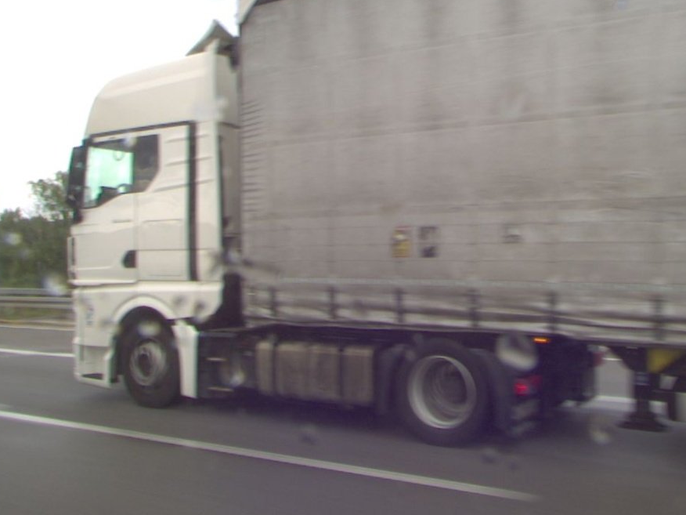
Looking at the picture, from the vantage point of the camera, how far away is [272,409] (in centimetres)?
772

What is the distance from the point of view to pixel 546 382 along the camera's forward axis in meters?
6.01

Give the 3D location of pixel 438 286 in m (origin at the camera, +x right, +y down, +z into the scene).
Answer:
(0.78, 0.23, 6.30)

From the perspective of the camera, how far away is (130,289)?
867 cm

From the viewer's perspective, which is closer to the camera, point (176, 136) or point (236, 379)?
point (236, 379)

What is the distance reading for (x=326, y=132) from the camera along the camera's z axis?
6.95 metres

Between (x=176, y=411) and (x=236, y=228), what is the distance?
204cm

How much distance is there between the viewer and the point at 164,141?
8.27 m

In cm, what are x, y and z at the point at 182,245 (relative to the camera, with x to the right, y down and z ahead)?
(-167, -12, 816)

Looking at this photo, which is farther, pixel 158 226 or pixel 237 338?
pixel 158 226

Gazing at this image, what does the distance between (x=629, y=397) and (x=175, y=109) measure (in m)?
5.36

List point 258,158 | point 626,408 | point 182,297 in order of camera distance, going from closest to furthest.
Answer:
point 626,408 → point 258,158 → point 182,297

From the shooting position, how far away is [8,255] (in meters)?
52.0

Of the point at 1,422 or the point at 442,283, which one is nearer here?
the point at 442,283

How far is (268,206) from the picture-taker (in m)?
7.49

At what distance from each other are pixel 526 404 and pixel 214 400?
3.36m

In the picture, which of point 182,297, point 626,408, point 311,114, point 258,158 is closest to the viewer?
point 626,408

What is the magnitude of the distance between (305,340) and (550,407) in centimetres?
232

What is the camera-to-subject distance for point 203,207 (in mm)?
7992

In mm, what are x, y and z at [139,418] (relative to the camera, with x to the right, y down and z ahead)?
(-2054, 1563, 7904)

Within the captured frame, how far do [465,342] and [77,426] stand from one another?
387cm

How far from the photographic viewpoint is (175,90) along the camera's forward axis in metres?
8.32

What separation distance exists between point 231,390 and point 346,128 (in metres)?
2.79
